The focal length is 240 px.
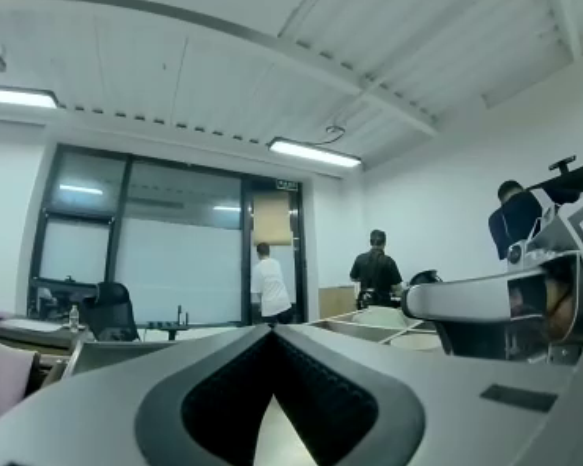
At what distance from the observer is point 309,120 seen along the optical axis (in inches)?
108.40

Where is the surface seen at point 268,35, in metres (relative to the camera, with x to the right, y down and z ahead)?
(-0.162, -1.546, 1.494)

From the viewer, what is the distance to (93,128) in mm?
2046

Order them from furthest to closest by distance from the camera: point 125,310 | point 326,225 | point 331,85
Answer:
point 326,225 > point 331,85 > point 125,310

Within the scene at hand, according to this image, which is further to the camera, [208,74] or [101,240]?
[101,240]

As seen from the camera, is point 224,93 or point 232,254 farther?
point 232,254

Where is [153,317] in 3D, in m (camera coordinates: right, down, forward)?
(-1.613, 1.035, 2.530)

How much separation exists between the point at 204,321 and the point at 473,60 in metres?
4.25

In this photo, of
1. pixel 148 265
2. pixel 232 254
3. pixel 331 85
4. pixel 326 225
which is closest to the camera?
pixel 331 85

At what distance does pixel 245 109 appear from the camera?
2.45 metres

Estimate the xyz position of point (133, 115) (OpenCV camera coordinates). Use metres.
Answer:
(-1.872, -1.361, 2.266)

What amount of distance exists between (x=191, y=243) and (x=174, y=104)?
67.47 inches

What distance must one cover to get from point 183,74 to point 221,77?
1.197 ft

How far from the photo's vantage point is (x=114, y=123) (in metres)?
2.19

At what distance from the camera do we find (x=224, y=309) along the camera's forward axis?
9.930 feet

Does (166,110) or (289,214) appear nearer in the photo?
(166,110)

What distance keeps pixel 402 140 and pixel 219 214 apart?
2986 mm

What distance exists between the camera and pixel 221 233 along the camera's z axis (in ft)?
10.48

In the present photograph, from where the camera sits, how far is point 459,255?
2.79 meters

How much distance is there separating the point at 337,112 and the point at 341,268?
8.210 feet

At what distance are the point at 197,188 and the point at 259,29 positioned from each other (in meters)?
2.33

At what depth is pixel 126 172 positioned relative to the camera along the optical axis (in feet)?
8.45

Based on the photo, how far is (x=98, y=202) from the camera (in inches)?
92.43
